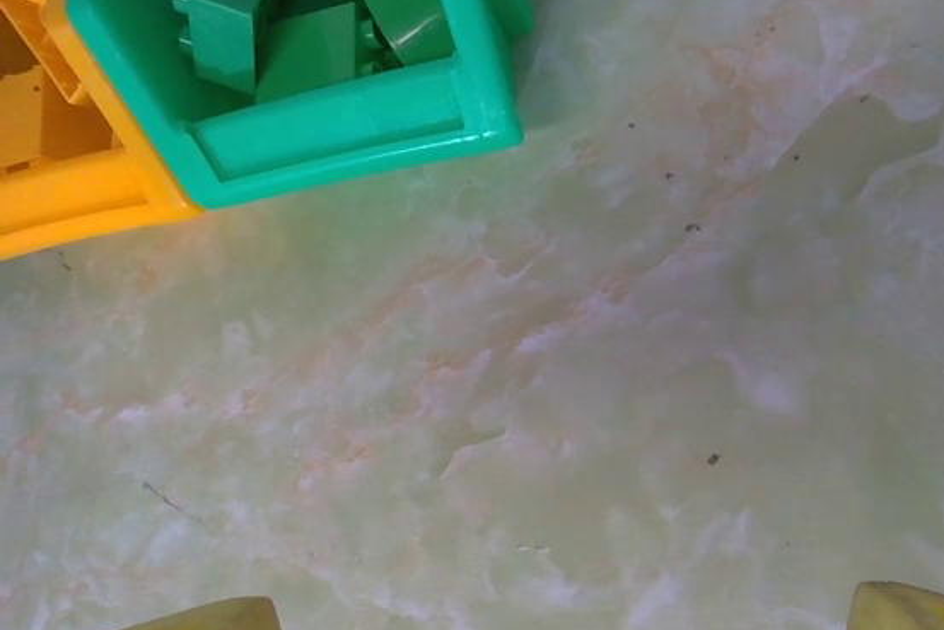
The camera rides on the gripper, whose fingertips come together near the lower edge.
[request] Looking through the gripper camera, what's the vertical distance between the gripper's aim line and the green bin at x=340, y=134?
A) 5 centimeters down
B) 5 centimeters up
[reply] B
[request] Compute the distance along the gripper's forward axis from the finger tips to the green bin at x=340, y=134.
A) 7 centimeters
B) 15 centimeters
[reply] B
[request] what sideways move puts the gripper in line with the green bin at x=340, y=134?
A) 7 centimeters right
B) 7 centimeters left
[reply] B
